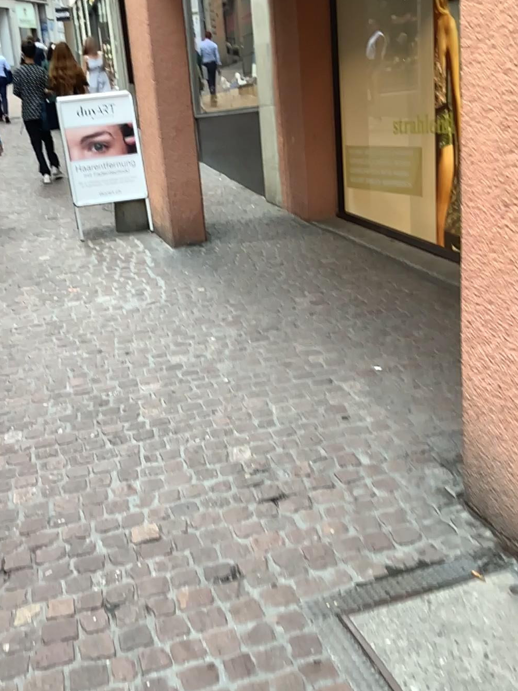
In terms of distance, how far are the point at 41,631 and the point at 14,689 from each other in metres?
0.23

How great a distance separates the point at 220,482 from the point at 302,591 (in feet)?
2.35

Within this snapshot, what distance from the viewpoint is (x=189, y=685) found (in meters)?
2.12

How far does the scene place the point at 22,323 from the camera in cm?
492

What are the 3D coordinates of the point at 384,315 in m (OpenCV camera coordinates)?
(0.69, -0.17, 4.60)

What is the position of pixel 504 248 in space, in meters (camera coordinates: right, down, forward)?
(0.71, -0.28, 2.40)

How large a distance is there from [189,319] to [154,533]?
2.14 metres

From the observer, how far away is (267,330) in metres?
4.50

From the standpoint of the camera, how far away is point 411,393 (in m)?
3.65

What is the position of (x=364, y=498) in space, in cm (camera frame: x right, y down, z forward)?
(37, 54, 290)

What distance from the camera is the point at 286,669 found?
2139 millimetres

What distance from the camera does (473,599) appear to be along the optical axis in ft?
7.75

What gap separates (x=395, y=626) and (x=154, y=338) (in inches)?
101

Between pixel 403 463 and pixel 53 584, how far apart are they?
134cm

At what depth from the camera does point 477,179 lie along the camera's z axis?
241 cm

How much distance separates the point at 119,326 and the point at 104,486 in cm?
177

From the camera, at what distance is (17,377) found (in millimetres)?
4162

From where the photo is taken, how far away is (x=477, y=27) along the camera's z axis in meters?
2.34
